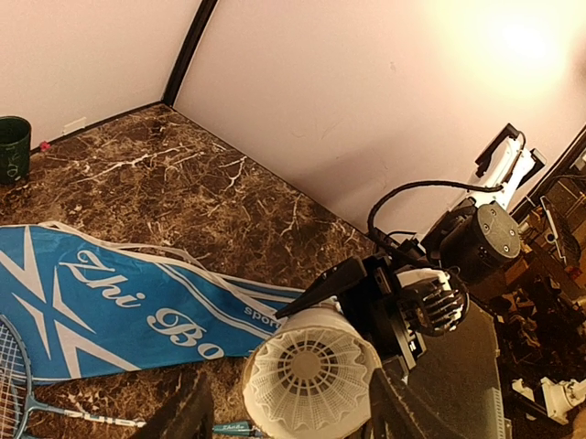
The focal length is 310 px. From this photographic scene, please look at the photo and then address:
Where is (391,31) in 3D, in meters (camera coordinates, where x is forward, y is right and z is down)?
(0.620, 0.250, -0.446)

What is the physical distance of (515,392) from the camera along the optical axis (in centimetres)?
62.2

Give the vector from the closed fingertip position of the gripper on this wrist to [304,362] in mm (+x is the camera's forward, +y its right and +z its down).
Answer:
(59, 7, 19)

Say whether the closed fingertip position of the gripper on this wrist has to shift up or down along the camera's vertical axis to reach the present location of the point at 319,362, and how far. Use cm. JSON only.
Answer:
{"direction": "down", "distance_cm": 1.9}

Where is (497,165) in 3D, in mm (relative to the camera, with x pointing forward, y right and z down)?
(381, 309, -80)

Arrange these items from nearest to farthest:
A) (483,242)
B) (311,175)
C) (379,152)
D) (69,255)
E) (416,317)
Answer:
(416,317)
(483,242)
(69,255)
(379,152)
(311,175)

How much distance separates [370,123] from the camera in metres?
0.75

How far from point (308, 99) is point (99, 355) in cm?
72.1

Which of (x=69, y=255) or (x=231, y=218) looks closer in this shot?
(x=69, y=255)

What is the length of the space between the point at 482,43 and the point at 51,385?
996 mm

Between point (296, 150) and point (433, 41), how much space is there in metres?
0.46

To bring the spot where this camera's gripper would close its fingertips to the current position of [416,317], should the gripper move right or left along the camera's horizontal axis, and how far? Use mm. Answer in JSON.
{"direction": "right", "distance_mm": 87}

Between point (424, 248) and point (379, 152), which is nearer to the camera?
point (424, 248)

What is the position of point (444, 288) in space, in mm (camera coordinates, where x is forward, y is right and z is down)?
(178, 100, 43)

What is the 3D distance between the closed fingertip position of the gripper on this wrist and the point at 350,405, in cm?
6.6

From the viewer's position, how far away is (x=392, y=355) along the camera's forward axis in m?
0.23

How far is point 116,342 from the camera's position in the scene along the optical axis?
0.32m

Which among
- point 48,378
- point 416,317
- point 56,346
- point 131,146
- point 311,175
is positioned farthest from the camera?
point 311,175

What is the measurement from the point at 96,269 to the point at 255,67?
0.64m

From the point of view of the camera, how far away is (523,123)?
0.61m

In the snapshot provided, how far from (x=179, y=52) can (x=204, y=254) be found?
61.4cm

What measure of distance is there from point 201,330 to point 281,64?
2.162ft

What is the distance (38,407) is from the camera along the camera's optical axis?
225 mm

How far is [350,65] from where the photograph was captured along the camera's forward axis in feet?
2.28

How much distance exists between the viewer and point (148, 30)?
59.7 centimetres

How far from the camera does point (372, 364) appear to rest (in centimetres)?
13.3
